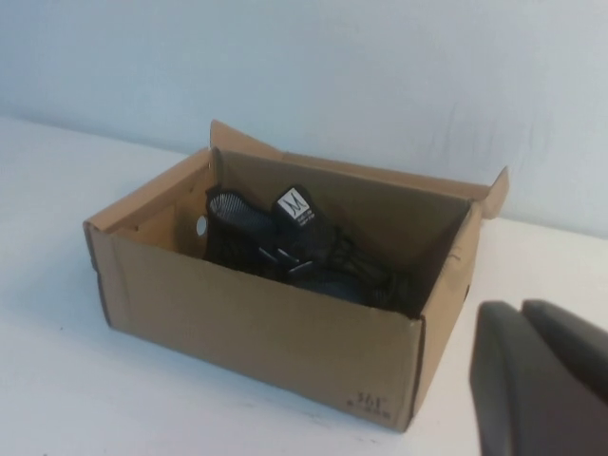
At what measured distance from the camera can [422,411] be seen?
49.3 centimetres

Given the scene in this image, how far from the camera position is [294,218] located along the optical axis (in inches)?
23.17

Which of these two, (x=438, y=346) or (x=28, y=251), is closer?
(x=438, y=346)

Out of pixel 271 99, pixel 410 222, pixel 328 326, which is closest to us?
pixel 328 326

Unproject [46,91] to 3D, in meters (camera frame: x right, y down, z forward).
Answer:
(-0.454, -0.260, 1.048)

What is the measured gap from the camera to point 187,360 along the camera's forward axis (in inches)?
21.61

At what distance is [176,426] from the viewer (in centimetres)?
48.3

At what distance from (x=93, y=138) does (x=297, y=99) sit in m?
0.421

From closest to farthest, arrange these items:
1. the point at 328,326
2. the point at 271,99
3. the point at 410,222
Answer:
the point at 328,326 < the point at 410,222 < the point at 271,99

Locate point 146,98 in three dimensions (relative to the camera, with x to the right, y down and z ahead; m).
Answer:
(-0.248, -0.226, 0.954)

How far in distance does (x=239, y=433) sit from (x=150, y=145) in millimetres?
652

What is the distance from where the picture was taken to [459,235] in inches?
19.93

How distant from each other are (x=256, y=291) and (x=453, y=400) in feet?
0.662

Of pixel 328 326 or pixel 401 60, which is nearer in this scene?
pixel 328 326

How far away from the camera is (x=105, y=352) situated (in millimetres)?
561

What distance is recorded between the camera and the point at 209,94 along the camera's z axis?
0.896 m

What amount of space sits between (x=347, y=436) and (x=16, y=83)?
93.4 cm

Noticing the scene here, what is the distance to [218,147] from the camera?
0.673 metres

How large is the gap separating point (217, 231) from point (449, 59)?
36.2cm

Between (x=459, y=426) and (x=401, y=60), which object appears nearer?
(x=459, y=426)

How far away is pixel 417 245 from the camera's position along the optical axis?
2.021 ft

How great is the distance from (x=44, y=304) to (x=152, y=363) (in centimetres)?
16.5

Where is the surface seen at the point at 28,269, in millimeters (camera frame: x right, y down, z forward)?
(-318, 42, 685)
